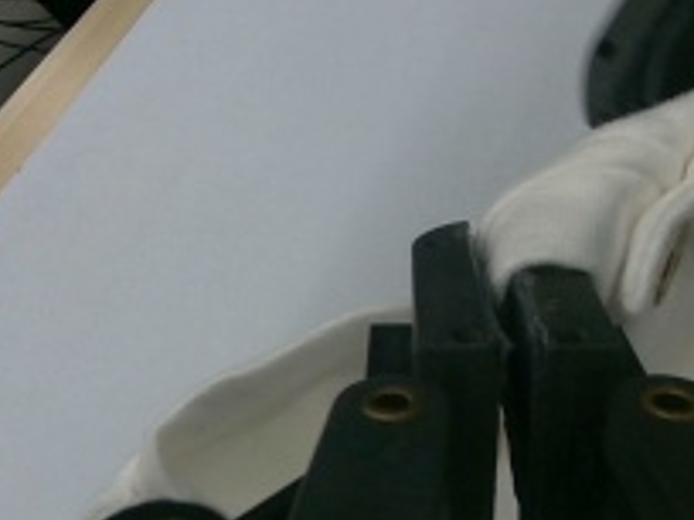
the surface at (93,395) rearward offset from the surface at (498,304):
18.0 cm.
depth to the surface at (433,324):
8.2 cm.
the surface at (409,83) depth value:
30.0 cm.
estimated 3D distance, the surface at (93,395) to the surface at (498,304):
21.4 cm.
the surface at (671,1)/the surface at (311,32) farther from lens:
The surface at (311,32).
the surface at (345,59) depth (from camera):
33.0 cm.
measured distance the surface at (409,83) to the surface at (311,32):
7.9 cm.
